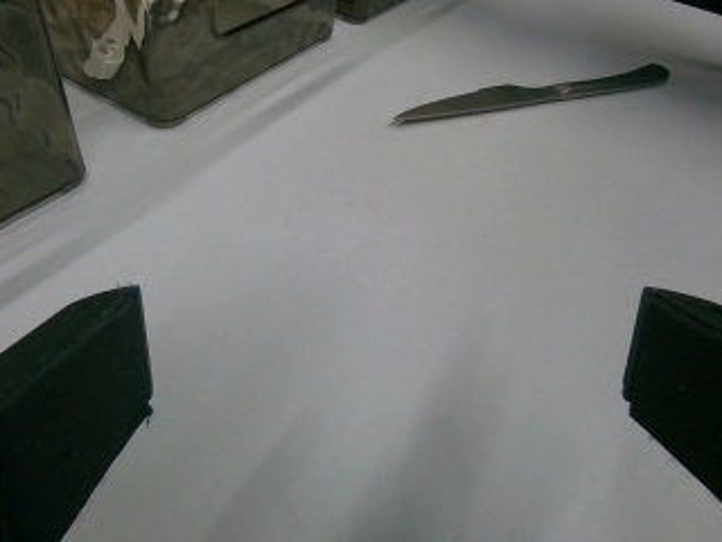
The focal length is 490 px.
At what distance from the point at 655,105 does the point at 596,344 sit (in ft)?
0.74

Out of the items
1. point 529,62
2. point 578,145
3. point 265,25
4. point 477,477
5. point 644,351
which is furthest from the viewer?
point 529,62

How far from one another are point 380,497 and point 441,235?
0.11 metres

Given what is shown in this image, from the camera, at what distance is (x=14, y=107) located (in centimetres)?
15.0

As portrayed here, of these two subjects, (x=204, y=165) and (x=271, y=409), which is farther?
(x=204, y=165)

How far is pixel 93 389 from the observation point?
71mm

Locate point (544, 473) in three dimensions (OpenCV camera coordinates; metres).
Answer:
(0.053, 0.059, 0.144)

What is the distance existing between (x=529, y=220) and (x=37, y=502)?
20.5 centimetres

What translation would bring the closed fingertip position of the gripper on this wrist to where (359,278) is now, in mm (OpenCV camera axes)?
(-6, -3, 69)

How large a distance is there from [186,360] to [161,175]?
0.09m

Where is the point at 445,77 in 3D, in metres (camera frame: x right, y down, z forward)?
(0.052, -0.119, 0.302)

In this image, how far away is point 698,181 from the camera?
268 millimetres

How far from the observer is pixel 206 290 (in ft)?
0.55

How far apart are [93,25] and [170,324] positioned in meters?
0.14

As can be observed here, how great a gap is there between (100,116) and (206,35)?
2.44 inches

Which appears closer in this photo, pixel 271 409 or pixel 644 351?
pixel 644 351

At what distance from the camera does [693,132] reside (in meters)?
0.31

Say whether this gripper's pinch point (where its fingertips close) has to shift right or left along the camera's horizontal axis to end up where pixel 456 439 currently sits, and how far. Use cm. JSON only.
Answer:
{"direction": "right", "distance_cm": 2.2}

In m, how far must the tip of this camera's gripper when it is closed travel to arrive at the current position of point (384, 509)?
0.06

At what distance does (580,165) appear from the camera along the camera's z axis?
25.9cm

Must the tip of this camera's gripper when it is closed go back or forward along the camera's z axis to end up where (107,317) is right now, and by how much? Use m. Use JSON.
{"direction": "back", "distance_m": 0.037}

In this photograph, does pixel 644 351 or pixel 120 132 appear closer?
pixel 644 351

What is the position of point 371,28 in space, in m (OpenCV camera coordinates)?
(0.007, -0.166, 0.334)

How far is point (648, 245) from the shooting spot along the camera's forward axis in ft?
0.74

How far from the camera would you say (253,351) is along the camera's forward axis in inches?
6.06

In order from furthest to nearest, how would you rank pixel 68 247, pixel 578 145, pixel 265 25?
pixel 578 145, pixel 265 25, pixel 68 247

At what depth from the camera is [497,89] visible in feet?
0.97
